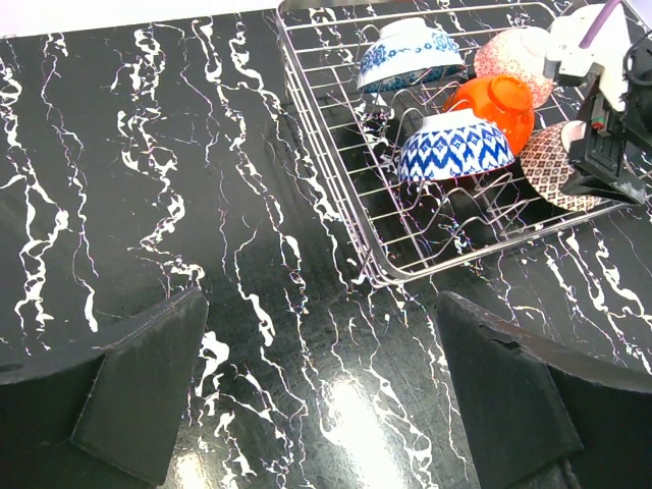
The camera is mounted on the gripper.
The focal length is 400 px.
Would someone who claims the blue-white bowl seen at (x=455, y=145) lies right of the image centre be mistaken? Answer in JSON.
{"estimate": "no"}
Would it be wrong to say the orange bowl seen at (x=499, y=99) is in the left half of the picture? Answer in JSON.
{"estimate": "yes"}
